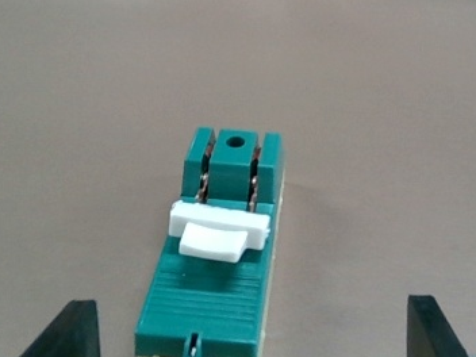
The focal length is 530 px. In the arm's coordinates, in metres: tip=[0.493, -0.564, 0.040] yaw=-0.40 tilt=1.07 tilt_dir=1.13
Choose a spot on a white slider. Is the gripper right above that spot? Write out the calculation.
White slider: at (217, 230)
Where the gripper would land: (254, 347)
Gap right in the picture ≈ -0.015 m
Gap up in the picture ≈ 0.036 m
Picture right, in the arm's axes = (cos(yaw), sin(yaw)) = (cos(-0.40), sin(-0.40)) = (0.921, -0.389)
Picture up, in the arm's axes = (-sin(yaw), cos(yaw)) = (0.389, 0.921)
Move = gap right × picture right + gap up × picture up = -0.015 × (0.921, -0.389) + 0.036 × (0.389, 0.921) = (0.000, 0.039) m
New position = tip + move = (0.493, -0.564) + (0.000, 0.039) = (0.493, -0.525) m
Length of the move = √(0.000² + 0.039²) = 0.039 m
Lined up (within 0.02 m)? 0.039 ≥ 0.02, so no
